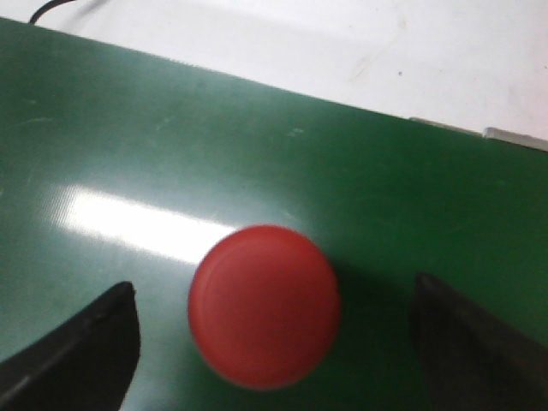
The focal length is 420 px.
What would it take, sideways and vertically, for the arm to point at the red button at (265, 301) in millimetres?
Left 4 mm, then up 11 mm
